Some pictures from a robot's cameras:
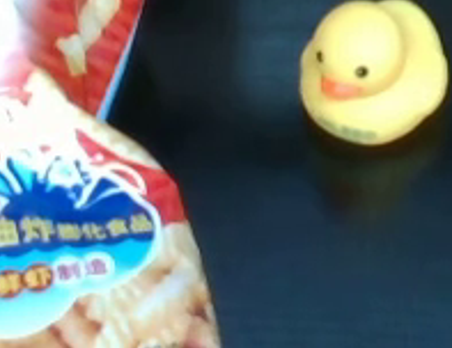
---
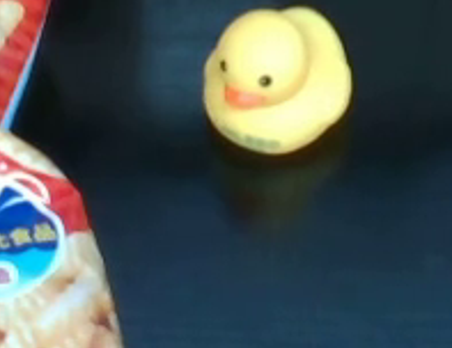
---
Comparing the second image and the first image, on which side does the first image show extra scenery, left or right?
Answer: left
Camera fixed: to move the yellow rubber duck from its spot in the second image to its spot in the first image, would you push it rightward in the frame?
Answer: yes
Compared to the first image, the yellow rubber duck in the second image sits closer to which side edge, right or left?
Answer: left
